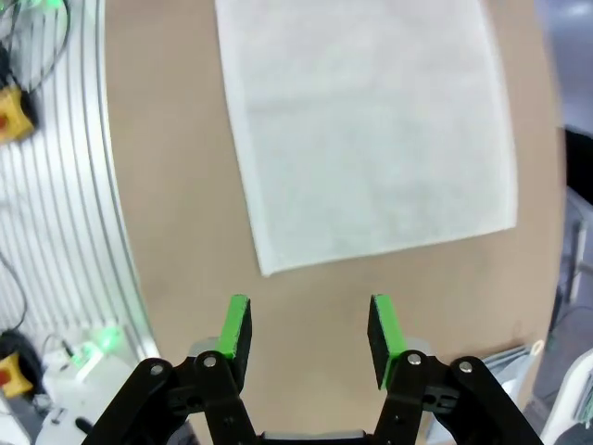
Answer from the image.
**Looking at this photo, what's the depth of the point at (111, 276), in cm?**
49.6 cm

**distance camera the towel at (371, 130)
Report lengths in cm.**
34.6 cm

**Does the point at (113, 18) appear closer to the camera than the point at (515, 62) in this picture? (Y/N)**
Y

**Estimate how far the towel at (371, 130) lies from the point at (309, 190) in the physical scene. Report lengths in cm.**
9.4 cm

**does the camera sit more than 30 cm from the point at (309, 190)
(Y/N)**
Y

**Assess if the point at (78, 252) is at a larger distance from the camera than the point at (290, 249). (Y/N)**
Y

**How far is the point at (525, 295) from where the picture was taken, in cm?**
41.8 cm

